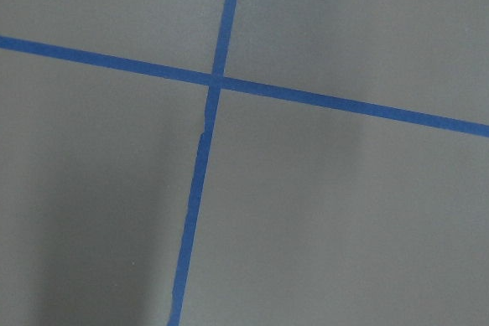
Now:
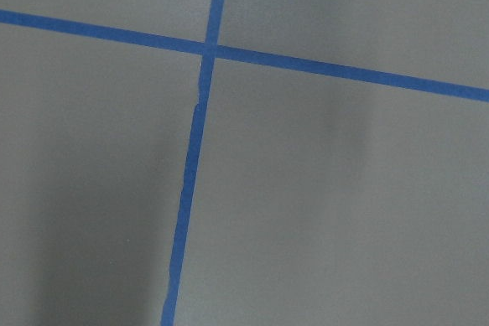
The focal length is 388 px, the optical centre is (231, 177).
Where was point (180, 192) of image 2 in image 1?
[185, 217]
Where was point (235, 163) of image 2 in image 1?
[238, 190]
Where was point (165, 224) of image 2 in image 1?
[169, 248]
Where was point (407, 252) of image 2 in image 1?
[402, 278]
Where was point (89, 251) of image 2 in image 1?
[94, 274]
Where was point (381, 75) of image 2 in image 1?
[378, 108]
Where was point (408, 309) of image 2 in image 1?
out of view
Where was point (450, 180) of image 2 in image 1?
[443, 209]
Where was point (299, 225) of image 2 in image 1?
[298, 251]
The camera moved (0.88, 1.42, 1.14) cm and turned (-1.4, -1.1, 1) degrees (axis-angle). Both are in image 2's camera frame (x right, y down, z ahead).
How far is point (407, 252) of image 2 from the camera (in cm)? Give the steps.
Same point in image 1: (402, 278)
Lens distortion: small
With the camera's turn undone = (402, 278) rotated by (1.4, 1.1, -1) degrees = (412, 266)
Parallax in y = 266 − 252 = 14 px
Pixels from centre = 266 − 177 = 89 px
Depth = (focal length × move down − pixels from centre × move ahead) / parallax = (388 × 1.42 − 89 × 1.14) / 14 = (550.96 − 101.46) / 14 = 449.5 / 14 = 32.1 cm
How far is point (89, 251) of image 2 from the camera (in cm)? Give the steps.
Same point in image 1: (94, 274)
Lens distortion: small
With the camera's turn undone = (94, 274) rotated by (1.4, 1.1, -1) degrees = (105, 266)
Parallax in x = 105 − 89 = 16 px
Pixels from centre = 105 − 231 = -126 px
Depth = (focal length × move right − pixels from centre × move ahead) / parallax = (388 × 0.88 − (-126) × 1.14) / 16 = (341.44 − (-143.64)) / 16 = 485.08 / 16 = 30.3 cm
